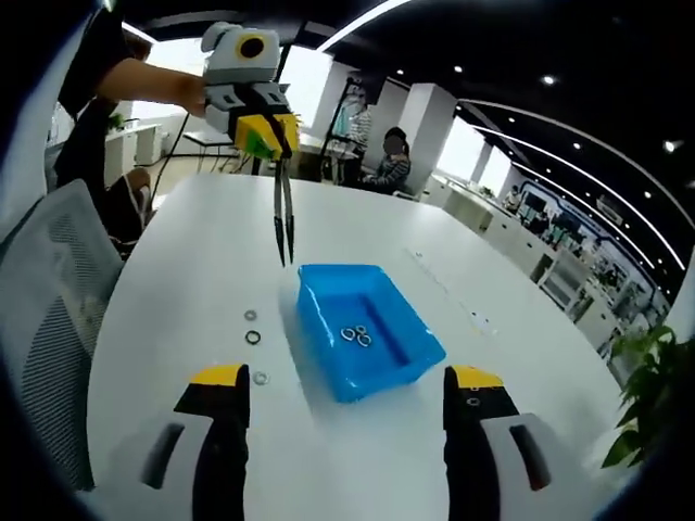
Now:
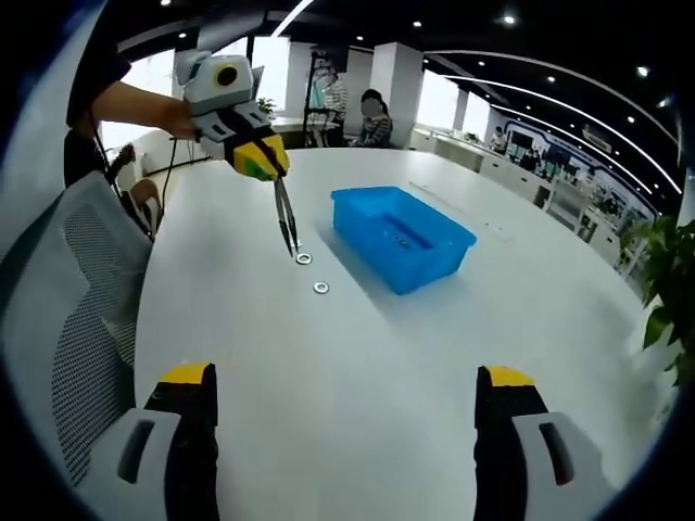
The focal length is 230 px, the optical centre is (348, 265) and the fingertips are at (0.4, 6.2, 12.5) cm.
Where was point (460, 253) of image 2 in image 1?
[424, 368]
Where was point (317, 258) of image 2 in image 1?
[266, 340]
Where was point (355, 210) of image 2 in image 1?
[318, 297]
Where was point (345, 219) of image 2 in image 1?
[307, 302]
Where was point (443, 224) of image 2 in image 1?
[415, 326]
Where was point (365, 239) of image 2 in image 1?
[320, 333]
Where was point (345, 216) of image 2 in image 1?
[308, 299]
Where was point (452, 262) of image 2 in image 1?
[410, 376]
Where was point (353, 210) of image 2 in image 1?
[316, 296]
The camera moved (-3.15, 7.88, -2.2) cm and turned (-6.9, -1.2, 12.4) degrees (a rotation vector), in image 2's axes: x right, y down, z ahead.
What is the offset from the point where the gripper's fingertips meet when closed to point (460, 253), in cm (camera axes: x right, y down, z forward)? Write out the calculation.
Same point in image 1: (424, 368)
Lens distortion: too large to triangulate
Depth ≈ 24.3 cm
Right of the camera ≈ 13.0 cm
Down from the camera ≈ -1.3 cm
Offset = (right, down, depth) − fingertips = (13.0, -1.3, 24.3) − (0.4, 6.2, 12.5) = (12.6, -7.5, 11.8) cm
Between the fingers? no
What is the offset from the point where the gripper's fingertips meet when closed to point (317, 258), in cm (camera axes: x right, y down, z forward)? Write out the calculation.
Same point in image 1: (266, 340)
Lens distortion: too large to triangulate
Depth ≈ 26.9 cm
Right of the camera = (x − centre x) × depth / focal length = (317 − 348) × 26.9 / 230 = -3.6 cm
Down from the camera = (y − centre y) × depth / focal length = (258 − 265) × 26.9 / 230 = -0.8 cm
Offset = (right, down, depth) − fingertips = (-3.6, -0.8, 26.9) − (0.4, 6.2, 12.5) = (-4.0, -7.0, 14.4) cm
Between the fingers? no
